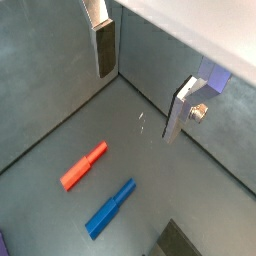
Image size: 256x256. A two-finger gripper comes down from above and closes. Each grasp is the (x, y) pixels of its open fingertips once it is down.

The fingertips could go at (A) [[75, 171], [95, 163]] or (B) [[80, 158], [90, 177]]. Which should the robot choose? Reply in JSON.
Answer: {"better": "B", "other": "too_narrow"}

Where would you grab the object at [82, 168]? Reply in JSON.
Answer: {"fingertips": [[81, 158], [92, 175]]}

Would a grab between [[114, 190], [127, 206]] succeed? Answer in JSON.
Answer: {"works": true}

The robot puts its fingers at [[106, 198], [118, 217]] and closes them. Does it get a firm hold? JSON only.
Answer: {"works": true}

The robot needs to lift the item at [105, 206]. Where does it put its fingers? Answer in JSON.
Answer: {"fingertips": [[105, 195], [120, 219]]}

